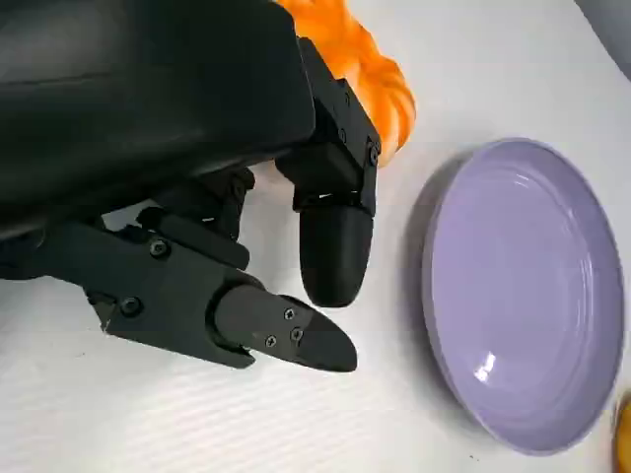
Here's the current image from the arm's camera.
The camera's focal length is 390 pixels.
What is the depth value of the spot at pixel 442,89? about 26 cm
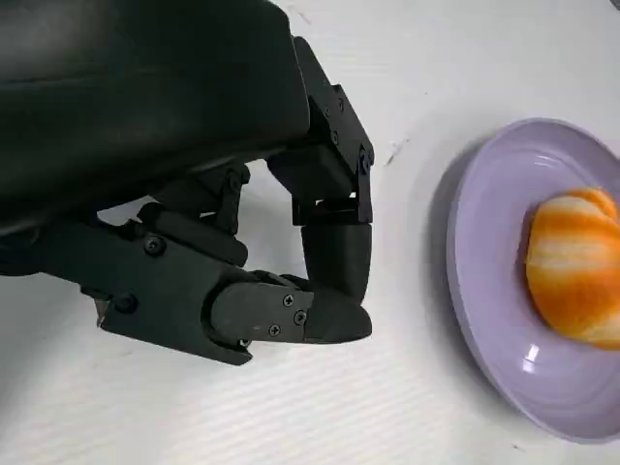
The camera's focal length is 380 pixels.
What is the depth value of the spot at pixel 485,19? about 28 cm
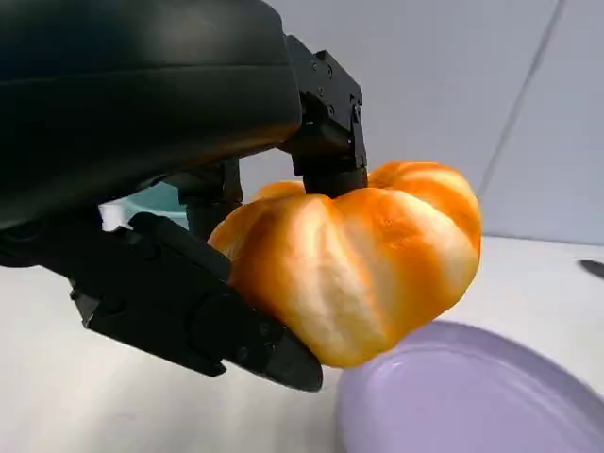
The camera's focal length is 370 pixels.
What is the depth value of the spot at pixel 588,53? about 42 cm
